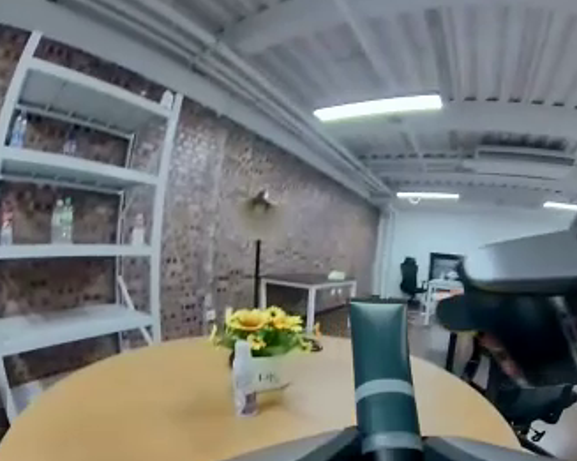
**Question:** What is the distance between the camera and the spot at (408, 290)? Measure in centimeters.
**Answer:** 499.6 centimeters

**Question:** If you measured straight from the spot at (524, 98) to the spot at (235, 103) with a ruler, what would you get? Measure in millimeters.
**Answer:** 3149 millimeters

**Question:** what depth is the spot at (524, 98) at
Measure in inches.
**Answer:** 83.9 inches

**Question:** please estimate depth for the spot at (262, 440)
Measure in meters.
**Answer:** 0.367 meters

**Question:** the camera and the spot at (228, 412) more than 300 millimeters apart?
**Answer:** Yep

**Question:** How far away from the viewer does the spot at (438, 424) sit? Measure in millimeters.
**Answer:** 352 millimeters

